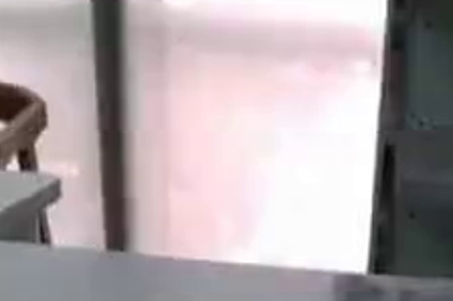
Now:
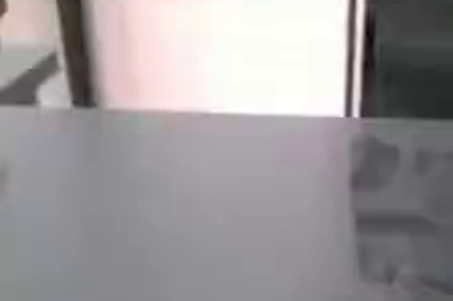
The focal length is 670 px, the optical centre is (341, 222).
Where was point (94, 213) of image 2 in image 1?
out of view
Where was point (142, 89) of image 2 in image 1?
[173, 207]
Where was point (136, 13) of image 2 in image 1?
[173, 134]
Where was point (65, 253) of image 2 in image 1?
out of view
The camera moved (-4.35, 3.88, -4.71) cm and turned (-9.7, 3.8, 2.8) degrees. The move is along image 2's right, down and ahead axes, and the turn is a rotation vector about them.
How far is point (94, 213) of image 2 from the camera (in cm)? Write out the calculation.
In image 1: out of view, so can't triangulate
Depth by eye: about 40.2 cm
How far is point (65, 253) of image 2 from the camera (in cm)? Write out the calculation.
In image 1: out of view, so can't triangulate
Depth by eye: about 36.1 cm
